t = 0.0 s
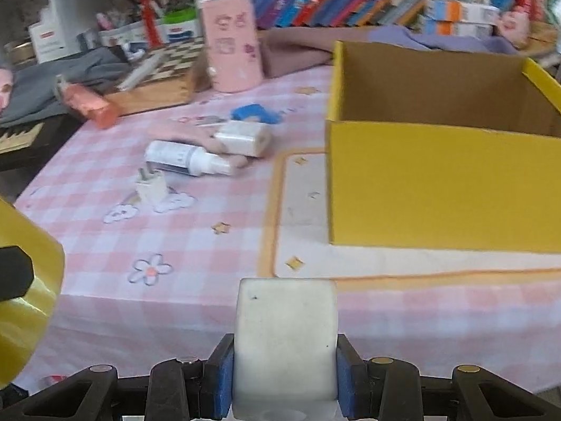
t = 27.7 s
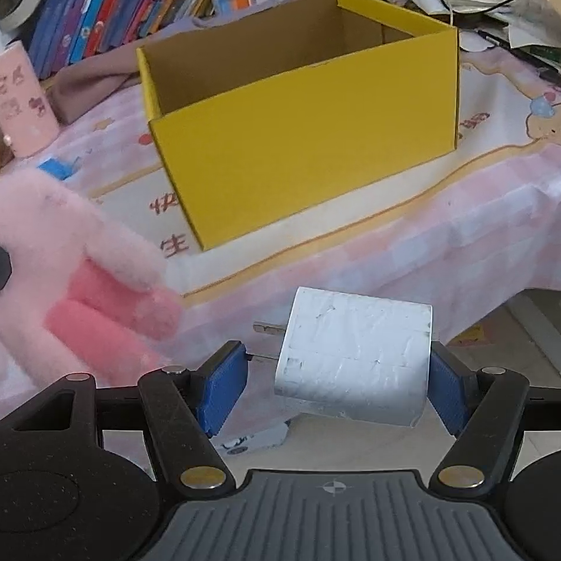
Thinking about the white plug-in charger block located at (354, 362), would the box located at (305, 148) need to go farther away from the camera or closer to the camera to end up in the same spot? closer
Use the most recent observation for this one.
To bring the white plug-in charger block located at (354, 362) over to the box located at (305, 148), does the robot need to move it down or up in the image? up
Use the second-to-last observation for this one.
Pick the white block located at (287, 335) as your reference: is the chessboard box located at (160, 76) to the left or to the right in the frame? left
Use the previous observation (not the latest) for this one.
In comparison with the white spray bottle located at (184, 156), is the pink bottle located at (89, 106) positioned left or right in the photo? left
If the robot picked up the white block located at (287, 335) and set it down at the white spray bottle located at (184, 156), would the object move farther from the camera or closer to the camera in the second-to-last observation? farther
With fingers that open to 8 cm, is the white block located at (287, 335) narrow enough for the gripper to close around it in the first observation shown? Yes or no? yes
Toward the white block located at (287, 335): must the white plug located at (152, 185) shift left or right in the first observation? right
